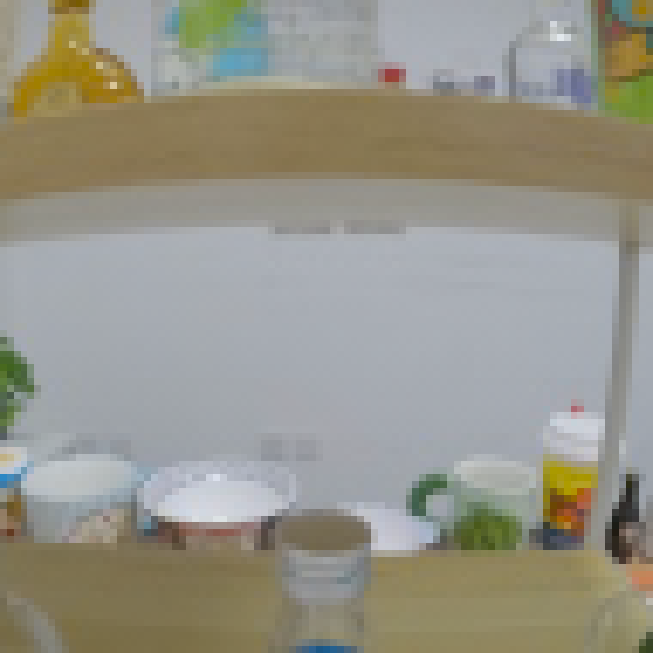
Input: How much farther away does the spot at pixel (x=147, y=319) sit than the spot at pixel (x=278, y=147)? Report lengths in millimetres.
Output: 1880
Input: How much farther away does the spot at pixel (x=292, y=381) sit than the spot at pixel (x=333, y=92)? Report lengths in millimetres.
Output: 1907
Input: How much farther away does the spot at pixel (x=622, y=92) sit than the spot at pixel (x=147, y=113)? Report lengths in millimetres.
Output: 28
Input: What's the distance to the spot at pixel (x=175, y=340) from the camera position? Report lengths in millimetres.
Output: 1957
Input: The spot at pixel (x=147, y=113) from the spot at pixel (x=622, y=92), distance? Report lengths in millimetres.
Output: 82
